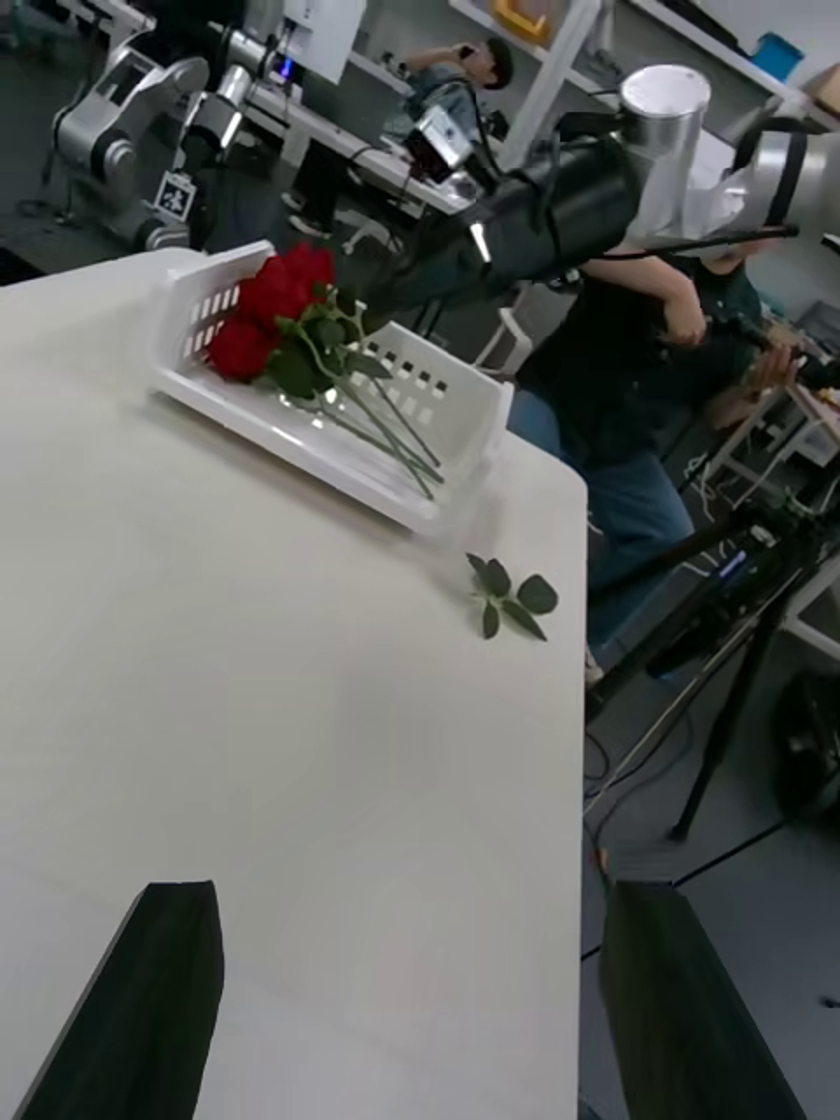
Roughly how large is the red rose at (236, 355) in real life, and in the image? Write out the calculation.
Actual size ≈ 6.7 cm
Endpoints: (224, 375), (256, 325)
Size in pixels = √((256 − 224)² + (375 − 325)²) = 59 px
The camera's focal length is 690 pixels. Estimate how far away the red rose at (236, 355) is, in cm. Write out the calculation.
Depth = focal length × actual size ÷ size in pixels = 690 × 6.7 ÷ 59 = 78.4 cm
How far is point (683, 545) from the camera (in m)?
1.44
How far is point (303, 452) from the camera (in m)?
0.68
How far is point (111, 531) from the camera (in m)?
0.54
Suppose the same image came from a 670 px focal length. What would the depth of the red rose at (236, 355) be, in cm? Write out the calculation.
Depth = focal length × actual size ÷ size in pixels = 670 × 6.7 ÷ 59 = 76.1 cm
